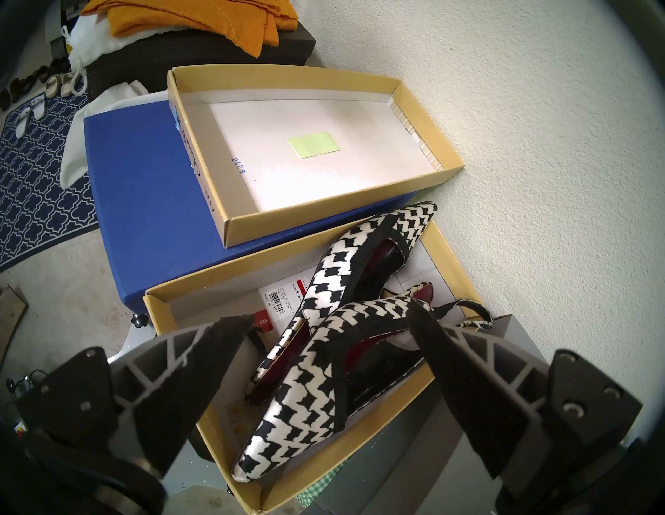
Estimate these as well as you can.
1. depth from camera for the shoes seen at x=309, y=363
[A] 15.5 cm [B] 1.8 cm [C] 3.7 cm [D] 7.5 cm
A
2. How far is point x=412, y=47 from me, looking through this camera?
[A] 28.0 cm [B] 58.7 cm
A
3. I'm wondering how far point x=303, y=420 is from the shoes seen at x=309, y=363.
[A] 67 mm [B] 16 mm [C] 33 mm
C
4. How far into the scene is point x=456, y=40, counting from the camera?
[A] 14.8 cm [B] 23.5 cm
B
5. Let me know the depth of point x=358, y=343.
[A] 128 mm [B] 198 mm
B
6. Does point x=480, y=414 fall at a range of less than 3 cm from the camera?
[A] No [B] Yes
A
